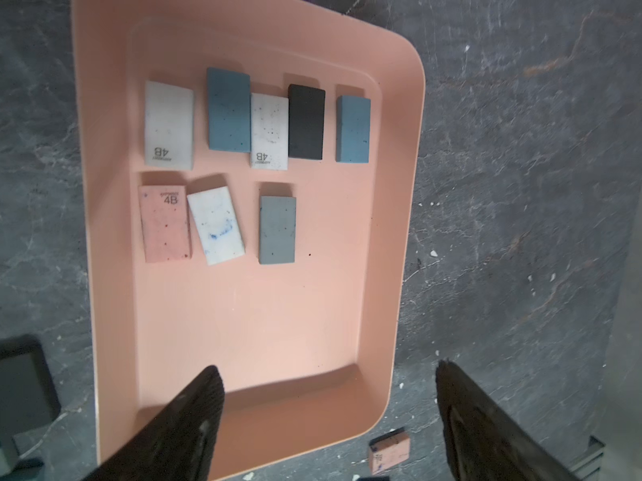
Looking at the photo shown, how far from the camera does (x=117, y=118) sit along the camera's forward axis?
0.145m

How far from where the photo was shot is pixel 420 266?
0.251 metres

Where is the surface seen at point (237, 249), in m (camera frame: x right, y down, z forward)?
(-0.055, 0.005, 0.181)

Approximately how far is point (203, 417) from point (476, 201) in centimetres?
27.6

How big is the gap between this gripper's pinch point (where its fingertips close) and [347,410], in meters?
0.150

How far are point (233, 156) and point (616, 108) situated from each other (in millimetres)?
463

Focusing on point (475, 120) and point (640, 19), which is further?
point (640, 19)

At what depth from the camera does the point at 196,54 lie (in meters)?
0.159

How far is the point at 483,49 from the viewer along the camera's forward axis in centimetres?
23.3

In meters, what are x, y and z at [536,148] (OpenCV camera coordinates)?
(0.235, -0.094, 0.282)

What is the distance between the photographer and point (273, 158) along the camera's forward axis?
0.179 m

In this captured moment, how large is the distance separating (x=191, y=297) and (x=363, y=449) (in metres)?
0.222

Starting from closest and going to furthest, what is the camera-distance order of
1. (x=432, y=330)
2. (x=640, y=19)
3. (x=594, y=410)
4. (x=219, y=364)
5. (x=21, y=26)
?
1. (x=21, y=26)
2. (x=219, y=364)
3. (x=432, y=330)
4. (x=640, y=19)
5. (x=594, y=410)

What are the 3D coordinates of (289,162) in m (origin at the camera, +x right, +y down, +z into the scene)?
(-0.022, -0.052, 0.190)

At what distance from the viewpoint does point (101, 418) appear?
0.493ft

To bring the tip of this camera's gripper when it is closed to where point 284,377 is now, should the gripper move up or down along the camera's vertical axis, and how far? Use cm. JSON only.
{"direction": "down", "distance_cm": 5.7}

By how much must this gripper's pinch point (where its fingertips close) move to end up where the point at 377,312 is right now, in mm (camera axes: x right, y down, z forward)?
(43, 7, 121)

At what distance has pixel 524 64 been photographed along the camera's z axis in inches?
10.00

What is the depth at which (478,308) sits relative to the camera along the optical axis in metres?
0.292

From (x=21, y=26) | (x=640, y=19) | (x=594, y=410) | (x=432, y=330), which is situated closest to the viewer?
(x=21, y=26)

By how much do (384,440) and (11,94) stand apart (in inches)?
14.55

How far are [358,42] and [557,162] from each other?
0.932 feet

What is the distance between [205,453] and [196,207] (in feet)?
0.405

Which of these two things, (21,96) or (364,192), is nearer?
(21,96)

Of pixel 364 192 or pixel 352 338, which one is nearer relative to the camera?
pixel 364 192

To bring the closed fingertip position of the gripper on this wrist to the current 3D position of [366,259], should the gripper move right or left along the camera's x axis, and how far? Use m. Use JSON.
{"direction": "right", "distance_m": 0.035}

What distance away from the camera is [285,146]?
0.180 meters
